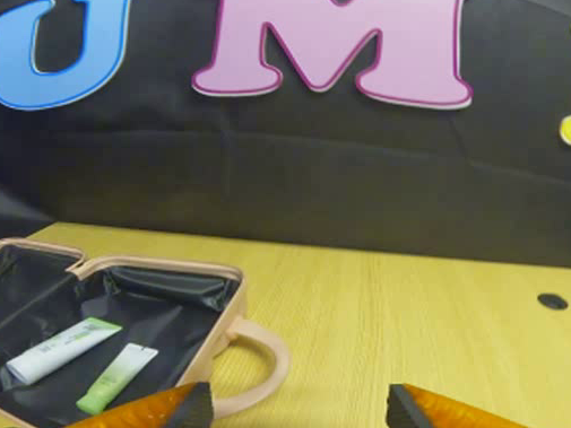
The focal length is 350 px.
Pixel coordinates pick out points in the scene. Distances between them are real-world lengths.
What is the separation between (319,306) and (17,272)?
1.457 feet

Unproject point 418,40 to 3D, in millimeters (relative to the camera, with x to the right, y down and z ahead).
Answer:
(163, -266, 351)

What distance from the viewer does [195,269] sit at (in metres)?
0.40

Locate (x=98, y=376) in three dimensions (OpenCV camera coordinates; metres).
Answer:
(-0.184, 0.167, 0.256)

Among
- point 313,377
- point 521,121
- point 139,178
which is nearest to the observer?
point 313,377

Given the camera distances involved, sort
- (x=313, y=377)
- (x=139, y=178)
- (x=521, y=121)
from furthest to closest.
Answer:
(x=139, y=178) → (x=521, y=121) → (x=313, y=377)

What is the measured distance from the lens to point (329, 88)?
41.8 centimetres

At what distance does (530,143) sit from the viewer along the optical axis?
1.283 ft

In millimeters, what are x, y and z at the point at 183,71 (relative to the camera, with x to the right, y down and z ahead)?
(-143, -239, 429)

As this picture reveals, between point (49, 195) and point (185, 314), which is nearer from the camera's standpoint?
point (185, 314)

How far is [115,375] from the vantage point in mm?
259

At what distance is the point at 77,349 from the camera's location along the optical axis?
0.917 ft

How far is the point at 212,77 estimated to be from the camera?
1.408 feet

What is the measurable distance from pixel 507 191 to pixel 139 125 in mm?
579

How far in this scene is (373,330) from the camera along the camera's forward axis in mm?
366

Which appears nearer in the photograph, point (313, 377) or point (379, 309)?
point (313, 377)

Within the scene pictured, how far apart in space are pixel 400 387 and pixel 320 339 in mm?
237

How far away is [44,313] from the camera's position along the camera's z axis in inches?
12.67

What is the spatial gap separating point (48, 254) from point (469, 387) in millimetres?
589

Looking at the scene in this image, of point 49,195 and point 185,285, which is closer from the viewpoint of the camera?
point 185,285

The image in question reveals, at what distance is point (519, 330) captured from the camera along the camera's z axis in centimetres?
35.4

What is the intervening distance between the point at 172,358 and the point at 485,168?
493 millimetres

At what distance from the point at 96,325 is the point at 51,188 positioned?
16.32 inches
